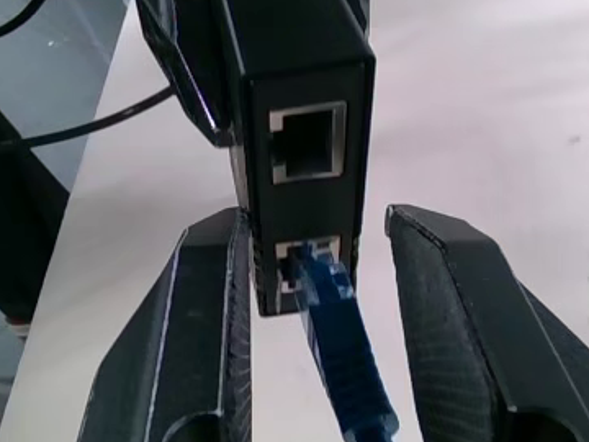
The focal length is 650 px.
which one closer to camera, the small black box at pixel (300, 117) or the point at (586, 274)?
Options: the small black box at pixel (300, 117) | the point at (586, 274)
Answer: the small black box at pixel (300, 117)
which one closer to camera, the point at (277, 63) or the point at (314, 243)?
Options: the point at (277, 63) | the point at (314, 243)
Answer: the point at (277, 63)
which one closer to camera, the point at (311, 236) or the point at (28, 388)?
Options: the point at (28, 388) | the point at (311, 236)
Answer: the point at (311, 236)
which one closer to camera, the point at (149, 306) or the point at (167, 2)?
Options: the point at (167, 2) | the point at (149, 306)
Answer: the point at (149, 306)
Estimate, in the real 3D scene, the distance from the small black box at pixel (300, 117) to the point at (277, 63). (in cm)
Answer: 0.9 centimeters
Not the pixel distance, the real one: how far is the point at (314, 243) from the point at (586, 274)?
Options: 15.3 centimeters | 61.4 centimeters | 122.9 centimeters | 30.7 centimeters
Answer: 15.3 centimeters
